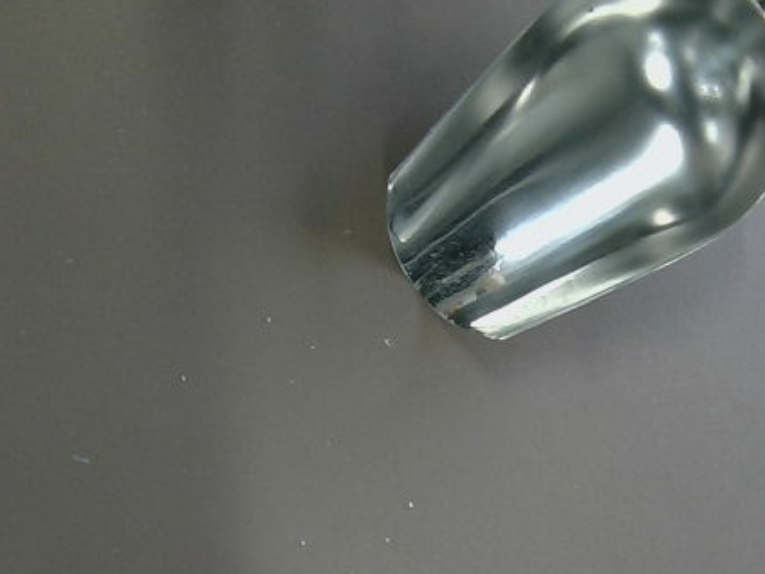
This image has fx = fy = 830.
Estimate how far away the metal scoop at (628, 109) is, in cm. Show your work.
Actual size ~ 9.9 cm
Edges: (542, 16), (733, 222)
Size in pixels = sqrt((733 - 542)**2 + (222 - 16)**2) = 281 px
Distance from the camera = focal length * actual size / size in pixels = 830 * 9.9 / 281 = 29.2 cm
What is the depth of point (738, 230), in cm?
33.0
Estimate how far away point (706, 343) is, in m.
0.332
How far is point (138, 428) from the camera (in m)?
0.305
